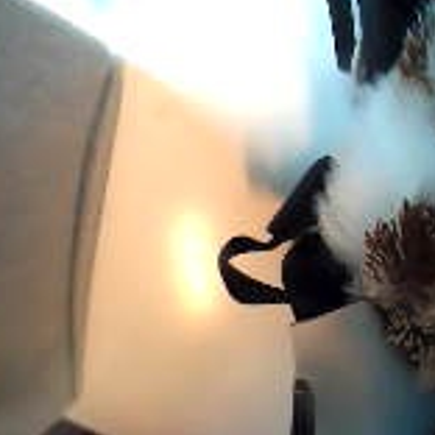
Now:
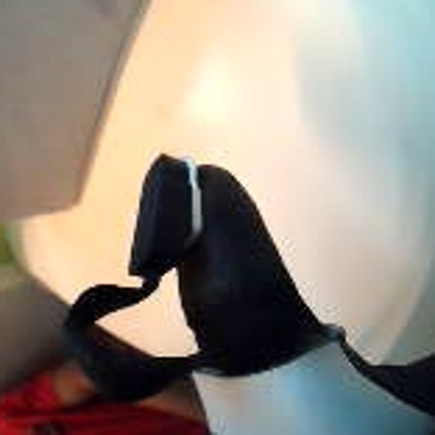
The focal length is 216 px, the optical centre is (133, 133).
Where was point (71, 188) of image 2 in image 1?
[57, 367]
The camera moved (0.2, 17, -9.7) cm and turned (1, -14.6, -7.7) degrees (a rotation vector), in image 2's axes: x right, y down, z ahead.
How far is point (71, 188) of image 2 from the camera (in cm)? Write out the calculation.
Match in image 1: (57, 367)
Lens distortion: too large to triangulate
Estimated depth ≈ 25.3 cm
